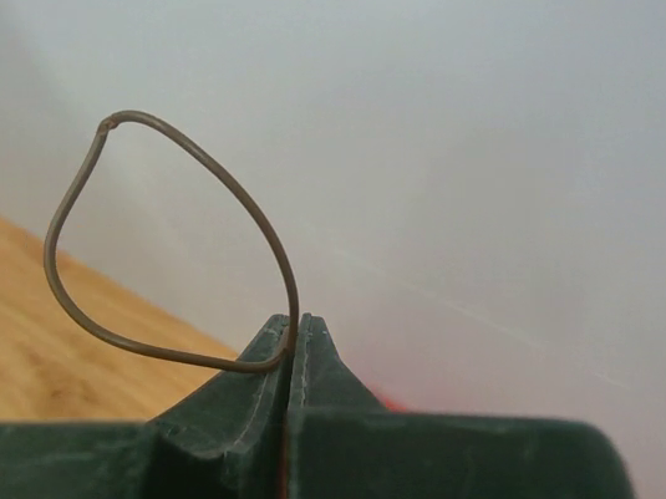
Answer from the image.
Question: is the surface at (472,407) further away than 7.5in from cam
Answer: yes

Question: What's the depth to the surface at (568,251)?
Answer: approx. 12.9in

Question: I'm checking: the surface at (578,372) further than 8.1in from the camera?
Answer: yes

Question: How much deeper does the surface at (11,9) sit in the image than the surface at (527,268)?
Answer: approx. 4.0in

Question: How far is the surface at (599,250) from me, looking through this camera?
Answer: approx. 12.4in

